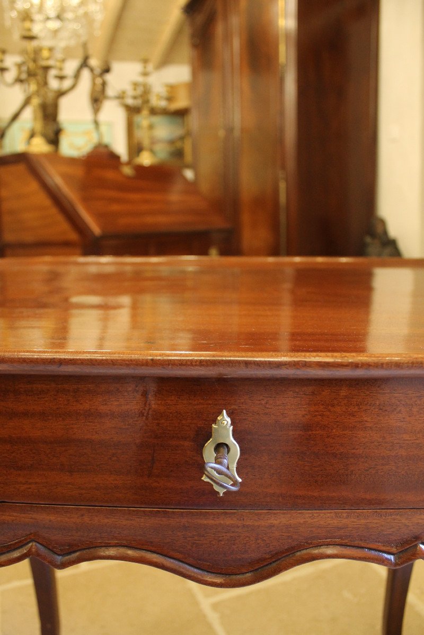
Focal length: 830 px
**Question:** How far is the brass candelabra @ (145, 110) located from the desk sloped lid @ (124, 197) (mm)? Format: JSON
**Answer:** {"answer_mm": 877}

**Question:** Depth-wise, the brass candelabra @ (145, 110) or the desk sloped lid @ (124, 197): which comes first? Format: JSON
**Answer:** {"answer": "desk sloped lid"}

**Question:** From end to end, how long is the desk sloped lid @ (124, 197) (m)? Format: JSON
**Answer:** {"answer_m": 0.781}

